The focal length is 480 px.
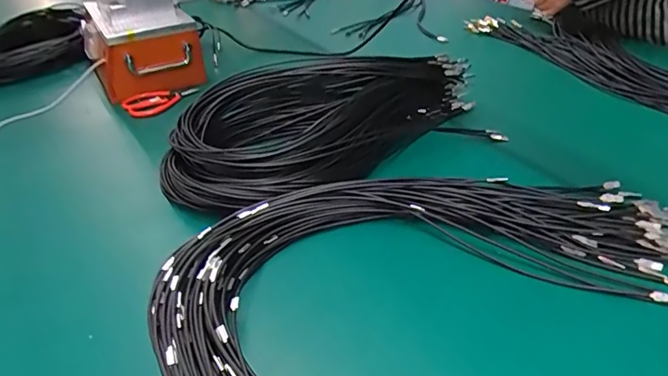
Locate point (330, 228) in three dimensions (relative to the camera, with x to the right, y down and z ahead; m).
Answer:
(-0.004, 0.045, 0.534)

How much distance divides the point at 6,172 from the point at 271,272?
72.5 cm

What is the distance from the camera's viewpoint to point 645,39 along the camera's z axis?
100.4cm

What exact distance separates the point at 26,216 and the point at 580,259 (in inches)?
42.59

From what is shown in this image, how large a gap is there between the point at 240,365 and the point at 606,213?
40.0 centimetres

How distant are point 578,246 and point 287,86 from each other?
0.43 meters

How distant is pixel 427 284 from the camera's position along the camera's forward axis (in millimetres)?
504

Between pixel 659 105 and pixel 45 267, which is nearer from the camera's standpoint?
pixel 659 105

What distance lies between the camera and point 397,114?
682mm

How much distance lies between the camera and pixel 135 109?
31.90 inches

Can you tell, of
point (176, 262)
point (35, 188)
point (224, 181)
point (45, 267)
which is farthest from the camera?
point (45, 267)

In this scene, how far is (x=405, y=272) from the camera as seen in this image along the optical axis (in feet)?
1.67

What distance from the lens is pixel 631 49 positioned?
1028 mm

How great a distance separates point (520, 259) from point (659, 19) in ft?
2.55

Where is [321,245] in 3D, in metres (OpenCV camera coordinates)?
(-0.014, 0.062, 0.521)

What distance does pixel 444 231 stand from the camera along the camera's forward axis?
0.52m

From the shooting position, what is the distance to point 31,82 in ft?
3.09

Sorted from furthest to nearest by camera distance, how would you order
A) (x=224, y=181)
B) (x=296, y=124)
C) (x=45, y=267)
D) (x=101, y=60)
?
1. (x=45, y=267)
2. (x=101, y=60)
3. (x=296, y=124)
4. (x=224, y=181)

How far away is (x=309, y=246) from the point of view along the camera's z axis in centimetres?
51.9

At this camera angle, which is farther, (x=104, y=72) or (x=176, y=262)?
(x=104, y=72)

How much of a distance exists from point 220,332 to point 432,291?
223 millimetres

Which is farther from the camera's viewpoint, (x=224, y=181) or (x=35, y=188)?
(x=35, y=188)

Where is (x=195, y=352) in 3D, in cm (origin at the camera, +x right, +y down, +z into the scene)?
(-11.2, 13.4, 39.1)
